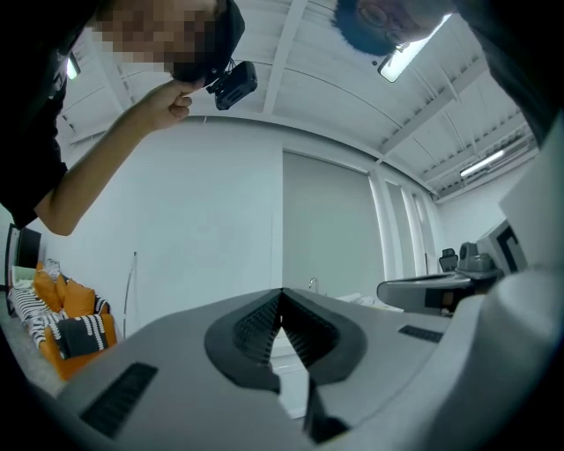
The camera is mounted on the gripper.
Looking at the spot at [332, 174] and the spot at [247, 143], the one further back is the spot at [332, 174].
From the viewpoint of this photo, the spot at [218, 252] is 3.0 ft away.
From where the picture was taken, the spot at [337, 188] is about 5.4 ft away.
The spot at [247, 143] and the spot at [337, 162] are 4.2 ft apart.
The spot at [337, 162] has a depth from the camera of 5.7 ft.
